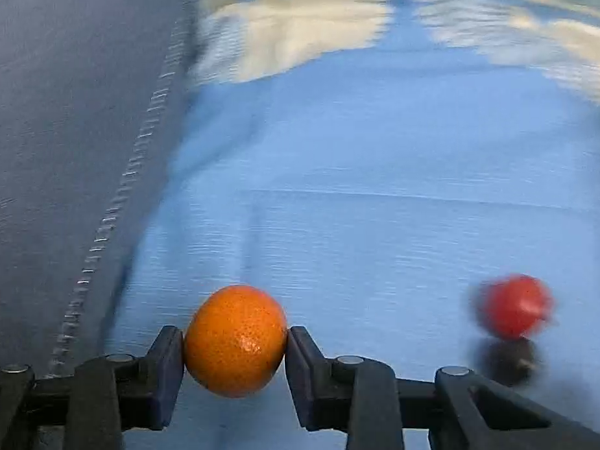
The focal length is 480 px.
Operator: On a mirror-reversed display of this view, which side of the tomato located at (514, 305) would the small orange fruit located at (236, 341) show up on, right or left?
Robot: Right
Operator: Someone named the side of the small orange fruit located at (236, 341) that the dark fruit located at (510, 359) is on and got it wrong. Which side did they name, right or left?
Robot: Left
